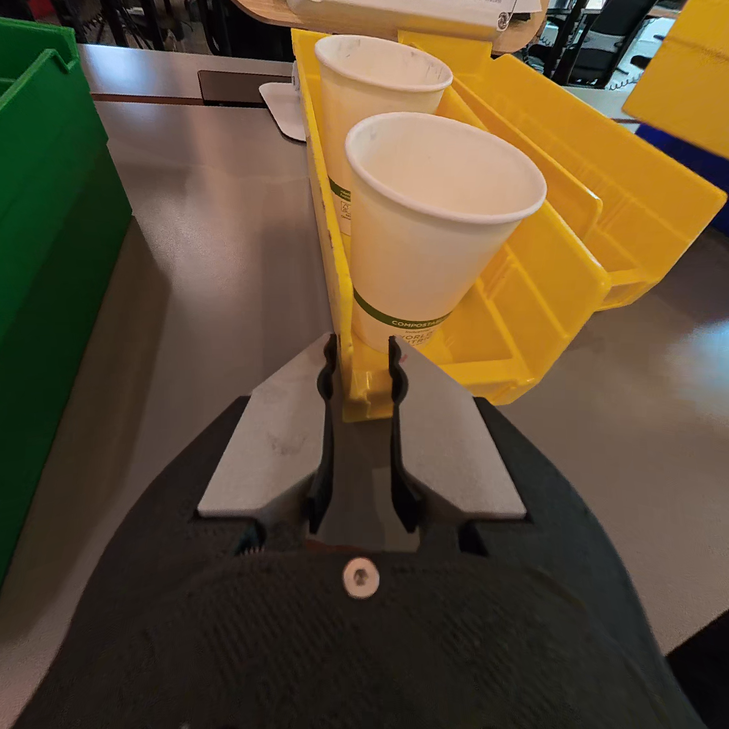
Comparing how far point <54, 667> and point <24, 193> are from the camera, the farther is point <24, 193>.
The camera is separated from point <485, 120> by 21cm.
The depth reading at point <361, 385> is 14cm.
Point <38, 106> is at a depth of 14cm.
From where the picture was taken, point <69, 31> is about 17cm away.
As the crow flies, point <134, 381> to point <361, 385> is 14cm.
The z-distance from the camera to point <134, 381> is 17cm.
